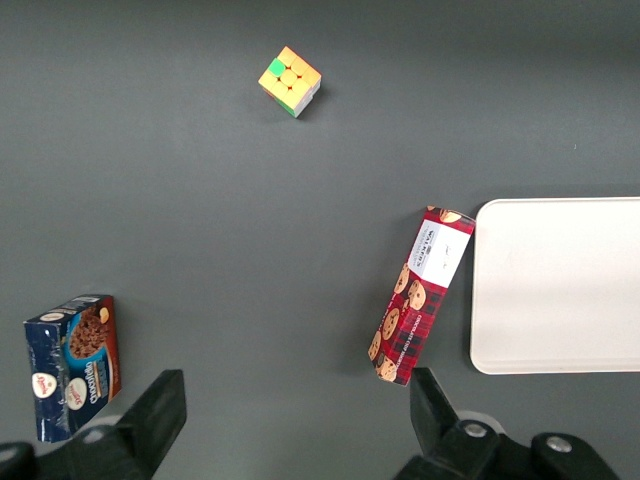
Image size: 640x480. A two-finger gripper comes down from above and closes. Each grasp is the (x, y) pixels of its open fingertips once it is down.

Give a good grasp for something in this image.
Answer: [[267, 66], [314, 104]]

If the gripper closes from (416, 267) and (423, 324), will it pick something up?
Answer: No

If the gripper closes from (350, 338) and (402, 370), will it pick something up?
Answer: No

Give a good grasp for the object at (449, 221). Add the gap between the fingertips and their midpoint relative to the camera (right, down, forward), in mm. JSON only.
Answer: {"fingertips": [[393, 282], [446, 308]], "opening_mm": 80, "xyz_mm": [129, 67, 514]}

